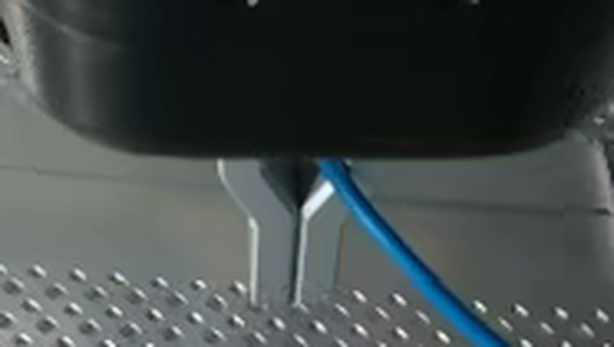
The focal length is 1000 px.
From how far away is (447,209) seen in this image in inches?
21.48

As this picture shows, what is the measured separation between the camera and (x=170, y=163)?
54.5cm

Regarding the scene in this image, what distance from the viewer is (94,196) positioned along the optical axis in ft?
1.716

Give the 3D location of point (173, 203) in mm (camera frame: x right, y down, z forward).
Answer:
(-71, 16, 526)

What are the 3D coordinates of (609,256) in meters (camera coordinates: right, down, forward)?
(0.156, 0.043, 0.535)

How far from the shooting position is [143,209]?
0.521 m

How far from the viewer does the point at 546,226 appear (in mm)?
545

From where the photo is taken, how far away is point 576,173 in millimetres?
573

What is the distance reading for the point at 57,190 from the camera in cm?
52.2

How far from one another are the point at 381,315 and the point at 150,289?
11.5 cm

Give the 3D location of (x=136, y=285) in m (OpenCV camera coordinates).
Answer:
(-0.084, 0.055, 0.489)

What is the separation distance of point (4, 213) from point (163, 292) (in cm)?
9.6

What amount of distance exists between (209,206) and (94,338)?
0.100 meters

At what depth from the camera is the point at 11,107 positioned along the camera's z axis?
22.01 inches

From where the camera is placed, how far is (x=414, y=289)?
0.506 m
